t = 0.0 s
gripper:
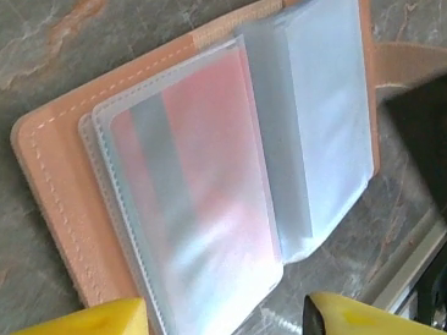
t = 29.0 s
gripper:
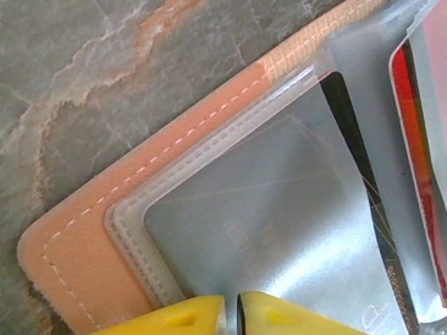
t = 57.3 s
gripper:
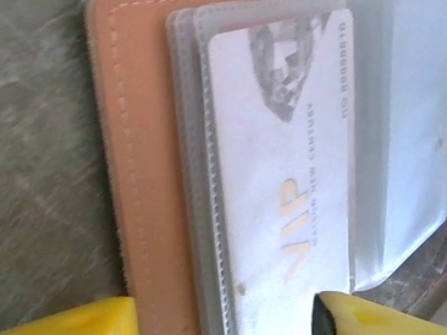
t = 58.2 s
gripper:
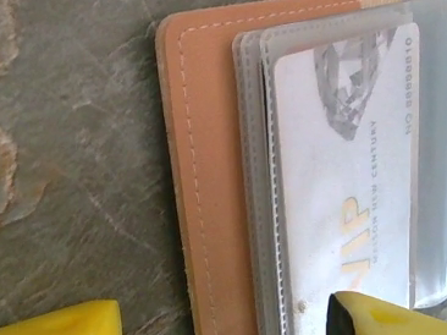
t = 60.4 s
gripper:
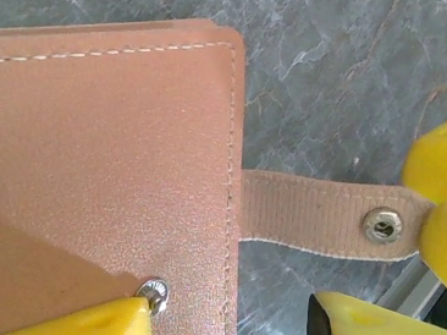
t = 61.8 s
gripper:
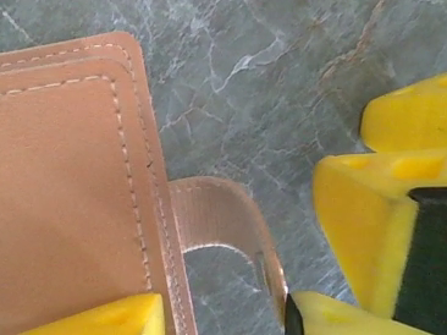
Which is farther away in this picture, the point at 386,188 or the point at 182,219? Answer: the point at 182,219
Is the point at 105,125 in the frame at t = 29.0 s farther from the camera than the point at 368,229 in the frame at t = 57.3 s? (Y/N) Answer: N
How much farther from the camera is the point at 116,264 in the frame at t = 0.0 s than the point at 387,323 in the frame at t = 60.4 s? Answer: 4.9 centimeters
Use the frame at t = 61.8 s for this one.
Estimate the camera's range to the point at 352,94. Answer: 15.7 centimeters
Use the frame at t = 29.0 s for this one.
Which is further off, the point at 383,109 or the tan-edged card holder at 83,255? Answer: the point at 383,109
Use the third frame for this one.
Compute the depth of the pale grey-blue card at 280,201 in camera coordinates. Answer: 11.3 centimeters
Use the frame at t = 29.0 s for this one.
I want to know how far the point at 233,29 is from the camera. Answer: 9.6 centimeters
